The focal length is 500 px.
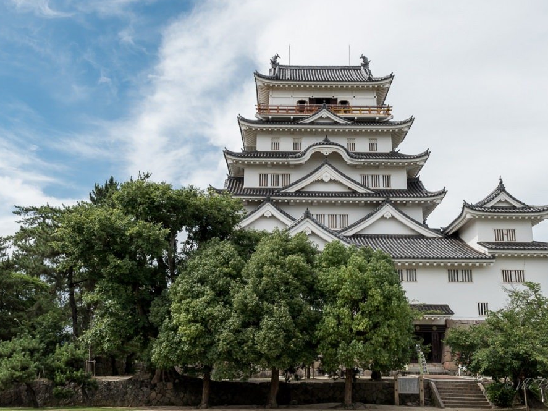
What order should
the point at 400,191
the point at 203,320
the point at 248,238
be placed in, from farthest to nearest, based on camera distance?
the point at 400,191, the point at 248,238, the point at 203,320

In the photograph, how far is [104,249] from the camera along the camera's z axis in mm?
20264

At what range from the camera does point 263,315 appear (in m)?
17.9

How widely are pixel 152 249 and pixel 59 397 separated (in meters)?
7.47

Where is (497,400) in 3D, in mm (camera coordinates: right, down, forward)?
(8842, 7739, 19879)

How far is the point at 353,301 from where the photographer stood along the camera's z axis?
18724 millimetres

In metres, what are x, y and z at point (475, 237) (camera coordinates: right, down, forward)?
(12.00, 1.88, 29.92)

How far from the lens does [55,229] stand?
87.6 feet

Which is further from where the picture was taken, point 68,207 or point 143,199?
point 68,207

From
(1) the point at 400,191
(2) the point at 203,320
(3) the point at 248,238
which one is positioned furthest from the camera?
(1) the point at 400,191

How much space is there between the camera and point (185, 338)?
17.9 meters

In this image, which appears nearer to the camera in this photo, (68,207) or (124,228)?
(124,228)

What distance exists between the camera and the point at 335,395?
872 inches

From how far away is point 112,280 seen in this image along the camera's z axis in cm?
2015

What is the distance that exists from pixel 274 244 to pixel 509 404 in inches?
442

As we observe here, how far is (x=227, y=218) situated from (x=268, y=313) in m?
5.69

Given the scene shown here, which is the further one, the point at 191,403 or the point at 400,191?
the point at 400,191

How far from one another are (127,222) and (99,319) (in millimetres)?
4082

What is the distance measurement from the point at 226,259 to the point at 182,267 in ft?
7.32

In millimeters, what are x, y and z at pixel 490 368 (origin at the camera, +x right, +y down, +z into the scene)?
(8027, 6036, 18564)

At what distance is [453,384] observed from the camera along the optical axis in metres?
21.5

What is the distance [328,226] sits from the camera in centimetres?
3286

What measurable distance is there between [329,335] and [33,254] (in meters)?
18.6
